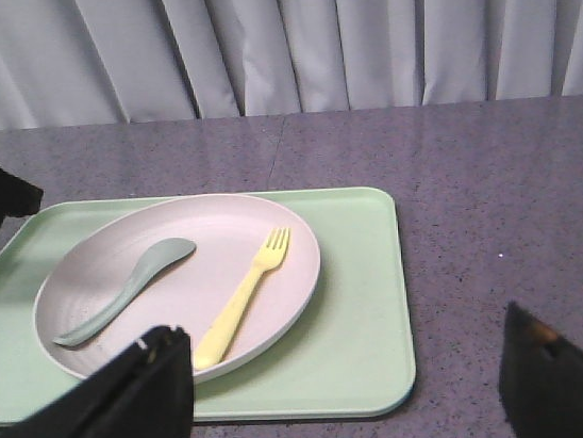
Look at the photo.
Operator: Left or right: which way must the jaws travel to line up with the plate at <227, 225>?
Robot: left
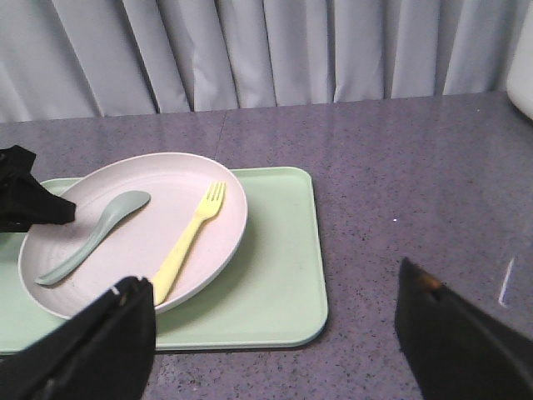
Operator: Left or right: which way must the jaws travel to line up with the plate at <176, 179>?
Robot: left
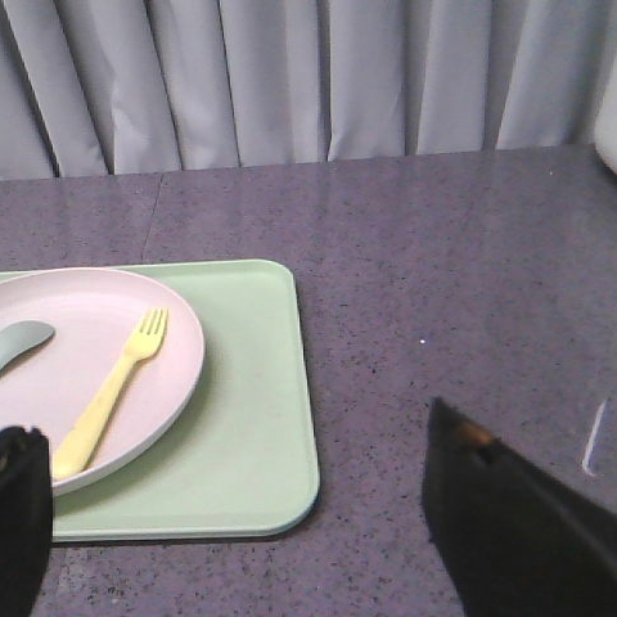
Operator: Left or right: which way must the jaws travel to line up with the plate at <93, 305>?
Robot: left
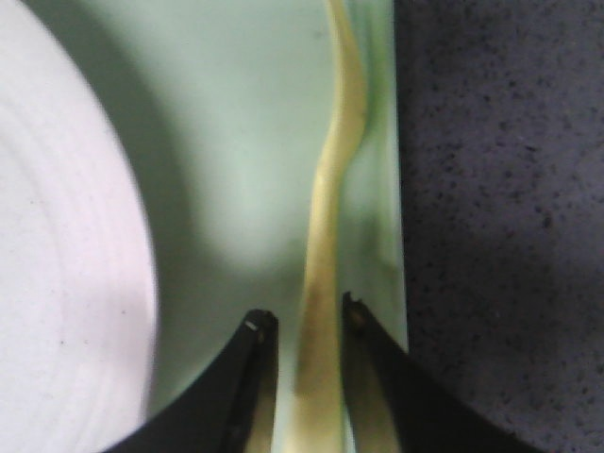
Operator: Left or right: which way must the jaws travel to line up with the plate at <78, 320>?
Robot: left
